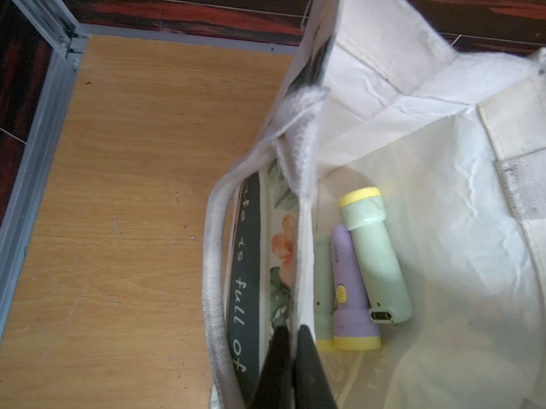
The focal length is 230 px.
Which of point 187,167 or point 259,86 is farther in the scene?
point 259,86

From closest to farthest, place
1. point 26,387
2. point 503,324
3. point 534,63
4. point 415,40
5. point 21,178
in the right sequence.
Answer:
point 415,40 < point 534,63 < point 503,324 < point 26,387 < point 21,178

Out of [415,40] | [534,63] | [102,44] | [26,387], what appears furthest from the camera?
[102,44]

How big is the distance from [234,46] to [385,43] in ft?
1.220

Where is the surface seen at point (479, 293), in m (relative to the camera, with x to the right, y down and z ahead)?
(0.163, 0.066, 0.175)

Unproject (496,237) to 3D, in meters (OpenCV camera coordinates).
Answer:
(0.165, 0.023, 0.162)

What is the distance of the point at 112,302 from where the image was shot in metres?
0.302

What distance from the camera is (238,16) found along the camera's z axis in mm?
392

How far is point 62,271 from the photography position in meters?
0.309

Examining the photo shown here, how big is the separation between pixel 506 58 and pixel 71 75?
0.542 meters

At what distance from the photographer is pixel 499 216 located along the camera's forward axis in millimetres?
157

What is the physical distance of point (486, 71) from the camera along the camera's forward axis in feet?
0.404

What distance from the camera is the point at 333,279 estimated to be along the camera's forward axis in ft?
0.784

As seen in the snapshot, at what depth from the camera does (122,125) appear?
14.27 inches

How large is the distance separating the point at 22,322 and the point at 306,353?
0.386 metres

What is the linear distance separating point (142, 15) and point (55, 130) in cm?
22.4

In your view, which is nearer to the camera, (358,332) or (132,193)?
(358,332)

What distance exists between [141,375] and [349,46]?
0.366m

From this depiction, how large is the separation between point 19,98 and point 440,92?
1.735ft

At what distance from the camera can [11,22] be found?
1.156 feet

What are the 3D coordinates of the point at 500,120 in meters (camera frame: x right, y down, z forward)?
(0.146, -0.051, 0.141)

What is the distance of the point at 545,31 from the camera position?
37.9cm

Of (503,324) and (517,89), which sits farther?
(503,324)
